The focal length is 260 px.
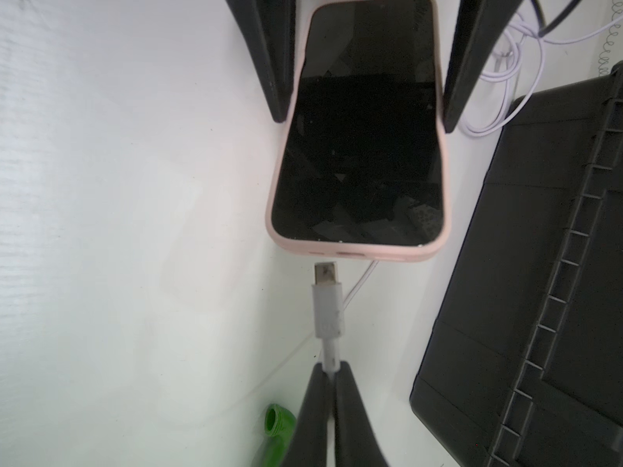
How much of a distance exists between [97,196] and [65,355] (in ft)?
0.273

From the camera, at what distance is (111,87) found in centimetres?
13.8

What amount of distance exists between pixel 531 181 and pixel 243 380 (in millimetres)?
338

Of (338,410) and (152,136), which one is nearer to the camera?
(338,410)

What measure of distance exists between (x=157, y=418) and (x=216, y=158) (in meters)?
0.166

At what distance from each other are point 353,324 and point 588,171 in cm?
25.2

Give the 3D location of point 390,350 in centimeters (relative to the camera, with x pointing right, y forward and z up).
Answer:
(9.1, 29.7, -12.5)

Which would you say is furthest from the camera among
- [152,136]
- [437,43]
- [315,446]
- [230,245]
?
[230,245]

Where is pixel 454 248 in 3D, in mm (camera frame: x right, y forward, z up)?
(183, 322, -18)

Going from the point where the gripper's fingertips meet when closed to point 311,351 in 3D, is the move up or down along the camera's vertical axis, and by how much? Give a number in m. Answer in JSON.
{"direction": "down", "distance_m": 0.050}

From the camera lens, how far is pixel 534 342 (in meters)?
0.226

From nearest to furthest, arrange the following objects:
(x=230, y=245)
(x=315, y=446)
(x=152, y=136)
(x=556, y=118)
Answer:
(x=315, y=446), (x=152, y=136), (x=230, y=245), (x=556, y=118)

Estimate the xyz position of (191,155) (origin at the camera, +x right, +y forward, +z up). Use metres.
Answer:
(-0.071, 0.161, 0.043)

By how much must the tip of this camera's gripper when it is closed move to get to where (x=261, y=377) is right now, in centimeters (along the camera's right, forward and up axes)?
(-4.7, 12.2, -6.0)

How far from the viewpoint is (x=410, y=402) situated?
12.88 inches

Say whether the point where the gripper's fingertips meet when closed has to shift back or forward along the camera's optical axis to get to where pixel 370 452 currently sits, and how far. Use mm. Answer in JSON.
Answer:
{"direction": "back", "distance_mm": 36}

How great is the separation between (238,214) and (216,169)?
0.031 meters

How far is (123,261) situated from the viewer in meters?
0.156

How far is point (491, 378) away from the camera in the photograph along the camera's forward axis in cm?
25.3

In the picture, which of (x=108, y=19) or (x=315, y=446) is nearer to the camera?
(x=315, y=446)

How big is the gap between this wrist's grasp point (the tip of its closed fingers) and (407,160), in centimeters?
8.6

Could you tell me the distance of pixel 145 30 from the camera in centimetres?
13.9

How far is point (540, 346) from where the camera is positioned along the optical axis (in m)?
0.224

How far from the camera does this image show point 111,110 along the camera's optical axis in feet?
0.458

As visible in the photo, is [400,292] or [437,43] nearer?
[437,43]

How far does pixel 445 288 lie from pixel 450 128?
0.881ft

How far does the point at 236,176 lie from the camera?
176 millimetres
